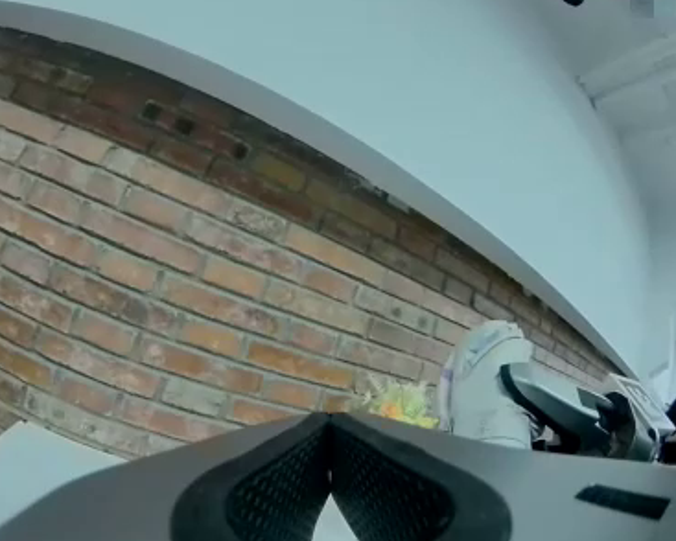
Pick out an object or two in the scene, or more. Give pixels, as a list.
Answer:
- umbrella [487, 378]

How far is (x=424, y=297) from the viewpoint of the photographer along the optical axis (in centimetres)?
67.2

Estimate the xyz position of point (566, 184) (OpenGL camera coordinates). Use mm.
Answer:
(819, 310, -827)

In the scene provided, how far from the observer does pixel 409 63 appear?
0.522m

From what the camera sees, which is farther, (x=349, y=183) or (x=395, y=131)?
(x=349, y=183)

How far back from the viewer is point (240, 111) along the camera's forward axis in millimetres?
502

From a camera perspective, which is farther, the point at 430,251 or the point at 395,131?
the point at 430,251

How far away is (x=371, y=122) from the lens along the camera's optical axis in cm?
46.5

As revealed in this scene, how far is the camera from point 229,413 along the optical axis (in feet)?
1.499

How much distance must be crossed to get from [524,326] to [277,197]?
906 mm

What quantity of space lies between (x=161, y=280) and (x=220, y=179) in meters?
0.214

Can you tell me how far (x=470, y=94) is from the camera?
0.607 m

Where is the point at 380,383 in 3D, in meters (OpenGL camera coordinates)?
(0.098, -0.257, -0.600)

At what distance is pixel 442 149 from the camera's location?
0.539 metres

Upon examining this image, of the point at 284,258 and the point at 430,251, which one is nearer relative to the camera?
the point at 284,258

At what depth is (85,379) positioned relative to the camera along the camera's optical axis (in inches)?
13.89

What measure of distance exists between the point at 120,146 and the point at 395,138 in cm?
50.7

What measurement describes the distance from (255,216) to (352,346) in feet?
1.094
